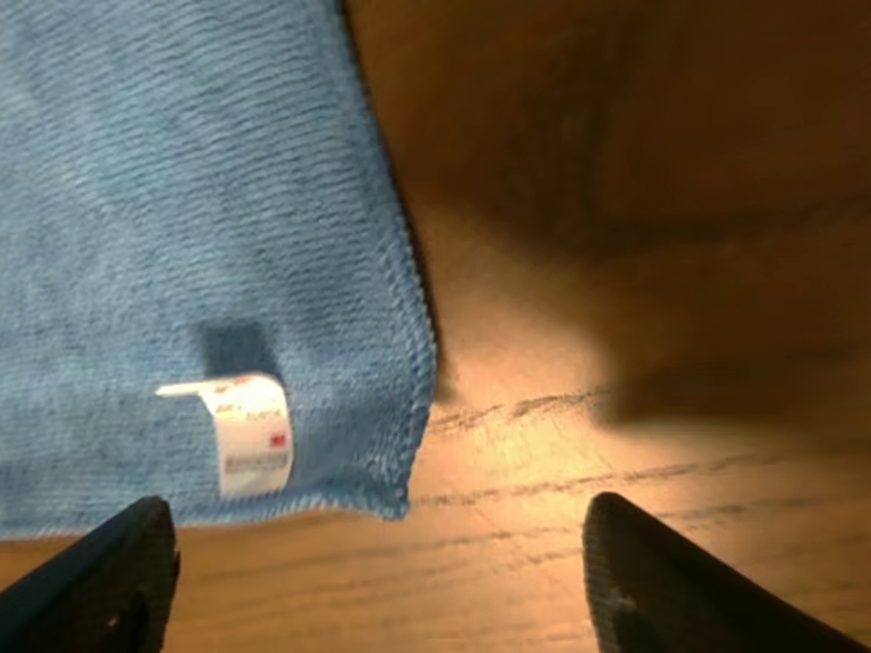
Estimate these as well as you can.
Q: The fuzzy blue top cloth at pixel (x=100, y=227) should sit in the middle of the final image. Trimming is not allowed, only adding canvas: which side, right or left?
1) left 2) right
A: 1
Q: Is the fuzzy blue top cloth at pixel (x=100, y=227) closest to the left or right edge of the photo?
1) right 2) left
A: 2
